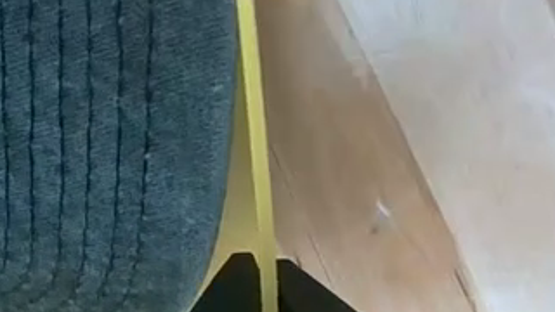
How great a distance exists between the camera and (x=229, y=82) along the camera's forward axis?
0.119m

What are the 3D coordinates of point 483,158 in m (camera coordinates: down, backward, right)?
(0.001, -0.147, 0.051)

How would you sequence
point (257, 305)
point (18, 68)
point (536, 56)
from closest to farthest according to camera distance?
point (257, 305), point (18, 68), point (536, 56)

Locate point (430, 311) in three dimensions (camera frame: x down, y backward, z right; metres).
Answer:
(0.041, -0.151, 0.040)

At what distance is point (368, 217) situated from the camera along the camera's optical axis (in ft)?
0.498

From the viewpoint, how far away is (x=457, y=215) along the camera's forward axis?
0.149 m

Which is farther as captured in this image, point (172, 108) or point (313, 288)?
point (172, 108)

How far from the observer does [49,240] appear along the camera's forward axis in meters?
0.120

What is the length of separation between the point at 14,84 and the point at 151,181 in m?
0.035

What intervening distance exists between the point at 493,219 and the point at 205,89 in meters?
0.081

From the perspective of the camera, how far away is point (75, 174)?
0.388 ft

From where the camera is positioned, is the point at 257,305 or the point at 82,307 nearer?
the point at 257,305

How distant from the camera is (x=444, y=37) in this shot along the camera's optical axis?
0.146 metres

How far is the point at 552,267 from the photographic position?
147 mm

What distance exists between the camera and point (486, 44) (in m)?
0.145

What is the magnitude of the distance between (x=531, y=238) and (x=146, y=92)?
0.334ft

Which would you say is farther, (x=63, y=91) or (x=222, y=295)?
(x=63, y=91)

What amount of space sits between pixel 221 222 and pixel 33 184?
4.3 cm

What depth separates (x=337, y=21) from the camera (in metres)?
0.149

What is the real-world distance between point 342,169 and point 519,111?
0.045 meters

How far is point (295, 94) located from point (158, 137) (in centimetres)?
4.6

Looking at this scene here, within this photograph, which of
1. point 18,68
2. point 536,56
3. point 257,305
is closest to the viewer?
point 257,305

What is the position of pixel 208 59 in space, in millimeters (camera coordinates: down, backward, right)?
(-20, -118, -15)
